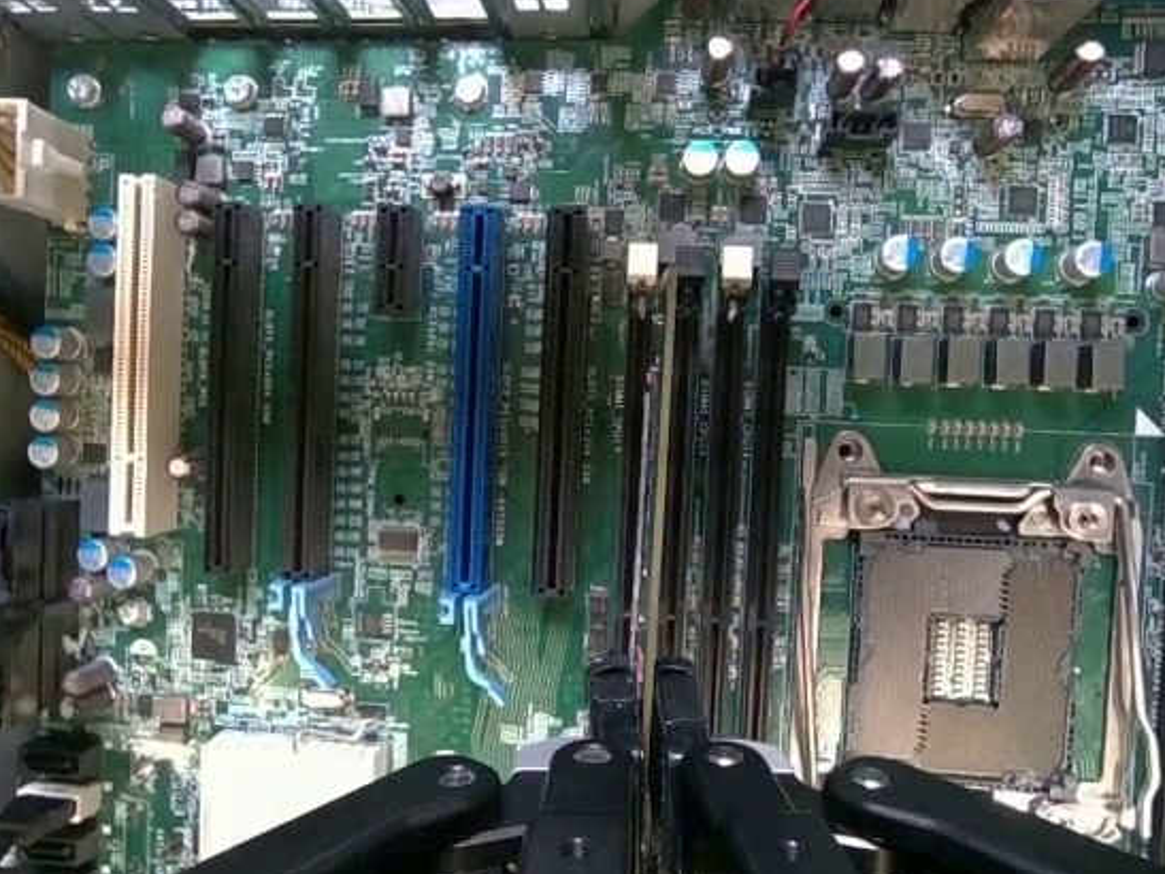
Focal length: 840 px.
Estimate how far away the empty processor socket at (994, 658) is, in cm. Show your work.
True span ≈ 4.8 cm
Edge pixels: (856, 649), (1070, 664)
Span in the image = √((1070 - 856)² + (664 - 649)²) = 215 px
Depth = focal length × true span / span in the image = 840 × 4.8 / 215 = 18.8 cm
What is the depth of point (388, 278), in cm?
19.5
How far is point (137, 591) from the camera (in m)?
0.214
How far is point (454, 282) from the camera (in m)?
0.204
